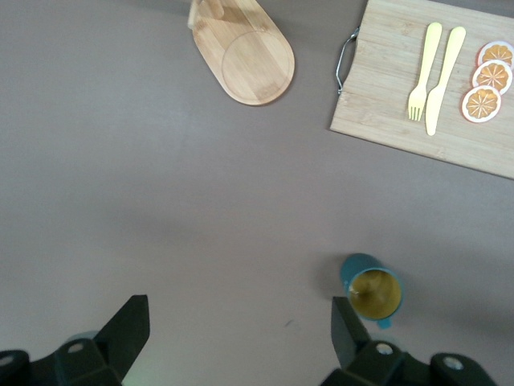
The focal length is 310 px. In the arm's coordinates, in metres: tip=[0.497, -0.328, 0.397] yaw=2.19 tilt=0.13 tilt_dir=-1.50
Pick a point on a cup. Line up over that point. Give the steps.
Cup: at (373, 289)
Spot straight below the gripper: (278, 225)
Error right in the image ≈ 0.163 m
Error up in the image ≈ -0.107 m
Image right, in the arm's axes = (cos(yaw), sin(yaw)) = (cos(2.19), sin(2.19)) = (-0.580, 0.814)
Image up, in the arm's axes = (-sin(yaw), cos(yaw)) = (-0.814, -0.580)
Move = error right × image right + error up × image up = 0.163 × (-0.580, 0.814) + (-0.107) × (-0.814, -0.580) = (-0.007, 0.195) m
Goal = tip + move = (0.497, -0.328) + (-0.007, 0.195) = (0.490, -0.133) m
Length of the move = √((-0.007)² + 0.195²) = 0.195 m
Lined up already (within 0.02 m)? 0.195 ≥ 0.02, so no
